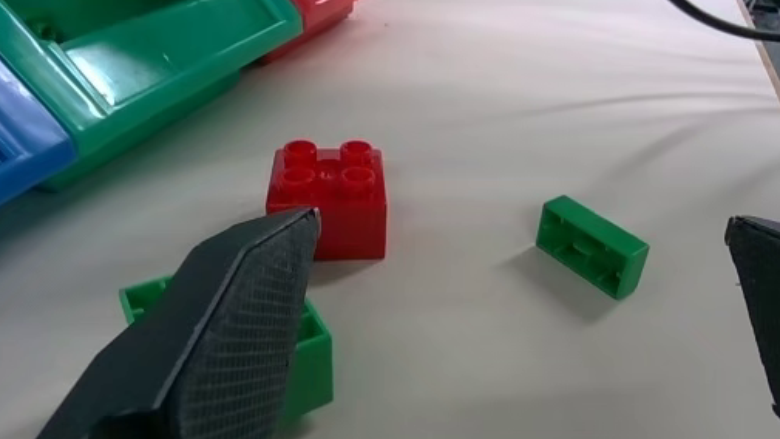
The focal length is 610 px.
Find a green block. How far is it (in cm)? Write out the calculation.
Position in the image: (587, 243)
Edges: (541, 218), (640, 276)
Apparent size = sqrt((640 - 541)^2 + (276 - 218)^2) = 115 px
Real size: about 3.5 cm
Distance = focal length * real size / apparent size = 610 * 3.5 / 115 = 18.6 cm
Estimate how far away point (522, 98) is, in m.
0.300
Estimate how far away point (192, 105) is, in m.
0.248
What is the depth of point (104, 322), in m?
0.150
